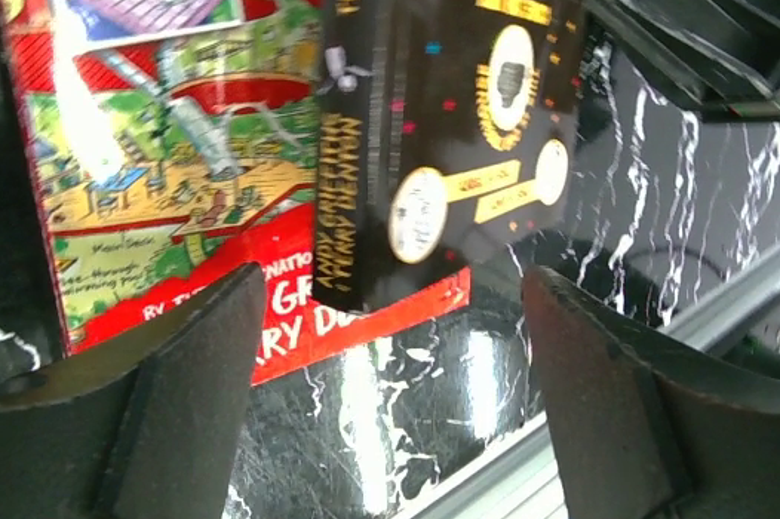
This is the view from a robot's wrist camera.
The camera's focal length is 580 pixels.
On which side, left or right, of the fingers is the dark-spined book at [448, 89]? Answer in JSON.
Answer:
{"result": "right"}
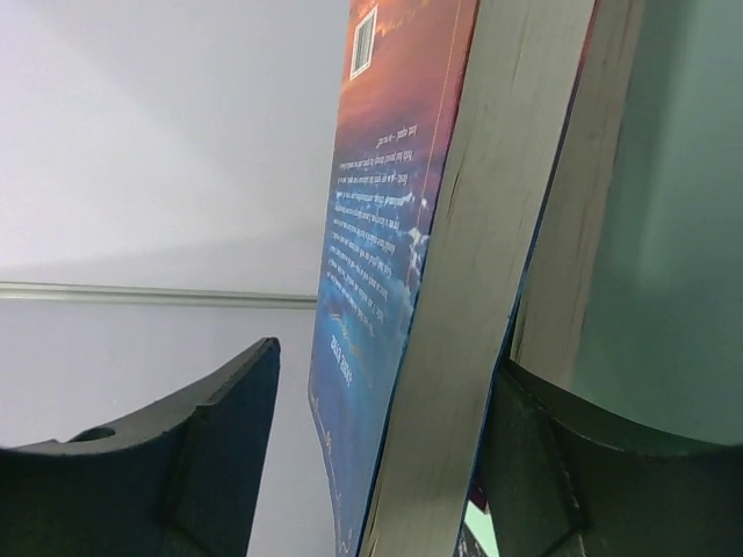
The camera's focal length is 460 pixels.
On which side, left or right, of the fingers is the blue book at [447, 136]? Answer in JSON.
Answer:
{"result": "right"}
